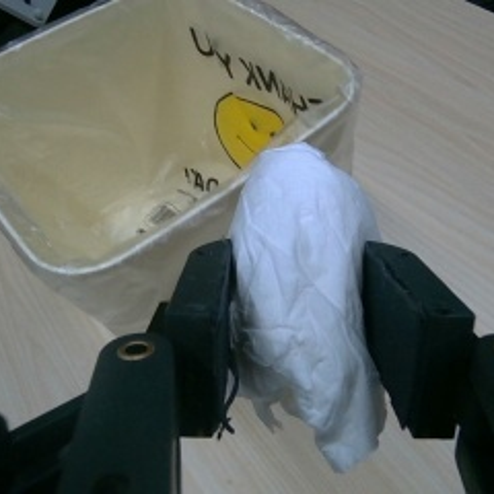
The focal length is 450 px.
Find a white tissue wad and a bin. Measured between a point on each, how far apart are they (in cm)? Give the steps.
White tissue wad: pixel (303, 223), depth ≈ 9.4 cm
Bin: pixel (103, 128), depth ≈ 28.9 cm
Gap across the image ≈ 13.1 cm
Depth gap = 28.9 − 9.4 = 19.5 cm
Distance = √(gap across the image² + depth gap²) = √(13.1² + 19.5²) = 23.5 cm
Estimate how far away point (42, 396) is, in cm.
27.3
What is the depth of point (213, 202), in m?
0.17
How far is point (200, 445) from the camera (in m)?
0.25
